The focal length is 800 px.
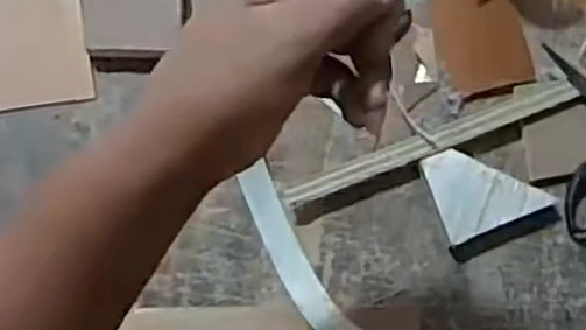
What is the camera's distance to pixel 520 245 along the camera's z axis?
53.3 cm

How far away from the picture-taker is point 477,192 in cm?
52.2

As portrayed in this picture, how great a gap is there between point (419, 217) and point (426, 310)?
0.063m

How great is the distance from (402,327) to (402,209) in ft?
0.260

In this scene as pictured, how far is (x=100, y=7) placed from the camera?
548 mm

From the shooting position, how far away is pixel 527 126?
547mm

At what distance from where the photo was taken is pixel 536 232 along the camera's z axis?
534 millimetres

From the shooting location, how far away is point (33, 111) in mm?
541

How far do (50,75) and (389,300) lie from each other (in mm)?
262

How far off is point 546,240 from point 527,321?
57 millimetres

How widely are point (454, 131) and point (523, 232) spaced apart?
0.085 meters

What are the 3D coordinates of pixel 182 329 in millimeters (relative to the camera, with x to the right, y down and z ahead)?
(-69, 105, 512)

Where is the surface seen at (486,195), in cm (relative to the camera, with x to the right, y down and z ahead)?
(12.9, 2.0, 52.1)

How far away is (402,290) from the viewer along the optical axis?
20.75 inches

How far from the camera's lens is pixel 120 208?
0.304 m

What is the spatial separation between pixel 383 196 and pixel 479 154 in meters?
0.073

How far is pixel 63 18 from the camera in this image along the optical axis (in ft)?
1.795

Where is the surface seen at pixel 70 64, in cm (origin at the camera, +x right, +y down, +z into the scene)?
(-13.9, -6.2, 54.1)
